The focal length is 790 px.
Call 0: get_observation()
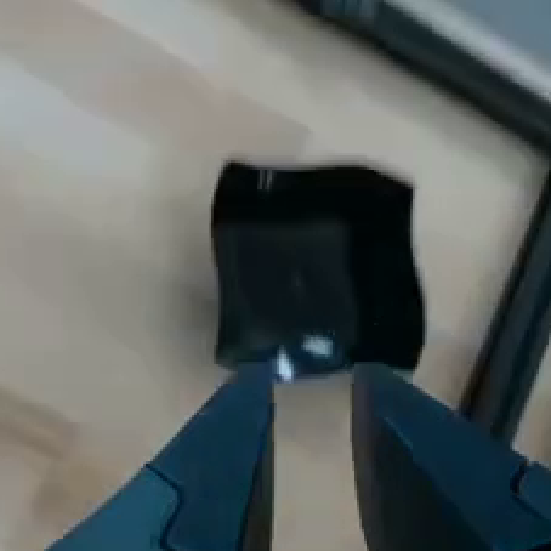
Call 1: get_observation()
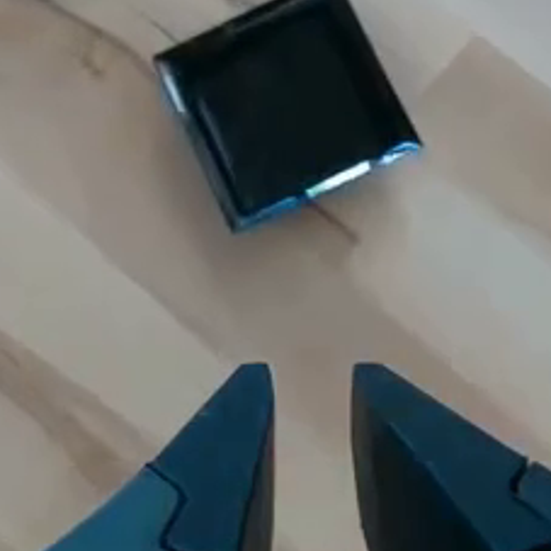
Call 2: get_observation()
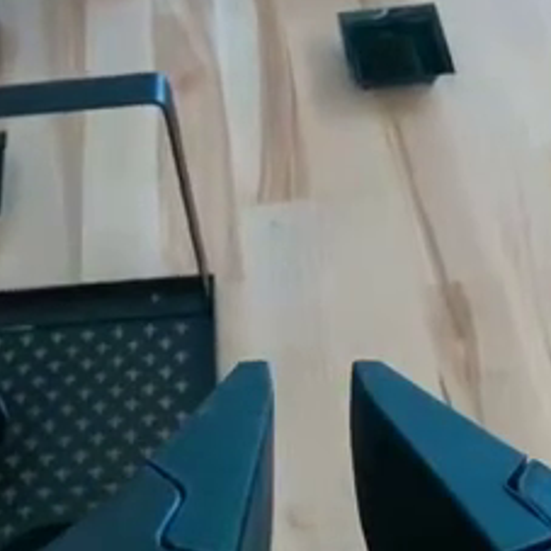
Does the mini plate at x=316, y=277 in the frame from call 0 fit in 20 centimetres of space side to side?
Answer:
yes
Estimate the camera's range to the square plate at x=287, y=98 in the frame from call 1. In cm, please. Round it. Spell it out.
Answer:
twenty-five centimetres
